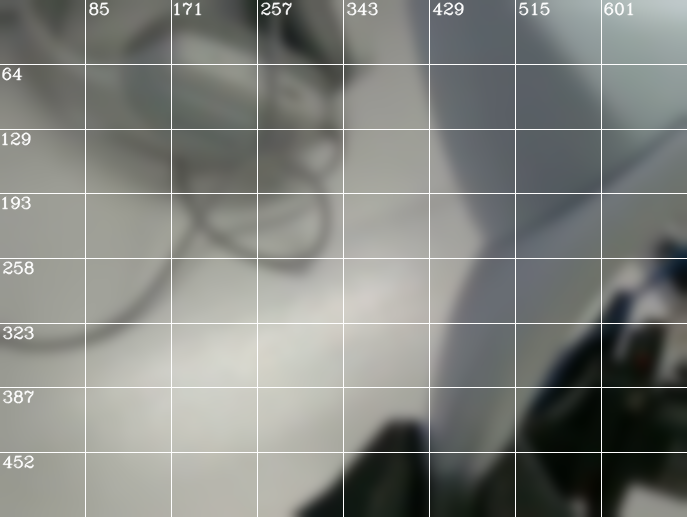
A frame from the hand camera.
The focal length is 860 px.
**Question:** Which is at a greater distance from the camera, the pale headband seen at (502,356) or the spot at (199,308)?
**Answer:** the spot at (199,308)

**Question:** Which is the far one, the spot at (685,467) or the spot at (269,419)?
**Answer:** The spot at (269,419) is further.

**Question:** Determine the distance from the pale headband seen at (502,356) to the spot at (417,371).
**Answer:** That's roughly 44.8 cm.

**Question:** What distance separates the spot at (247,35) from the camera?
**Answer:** 50.9 cm.

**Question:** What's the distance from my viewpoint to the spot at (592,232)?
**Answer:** Close to 9.8 cm.

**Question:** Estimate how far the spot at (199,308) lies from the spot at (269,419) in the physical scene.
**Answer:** Around 7.9 cm, point to point.

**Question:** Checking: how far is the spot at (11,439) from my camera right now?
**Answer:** 47.8 cm from the camera.

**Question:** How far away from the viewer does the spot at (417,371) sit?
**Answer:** Around 55.0 cm.

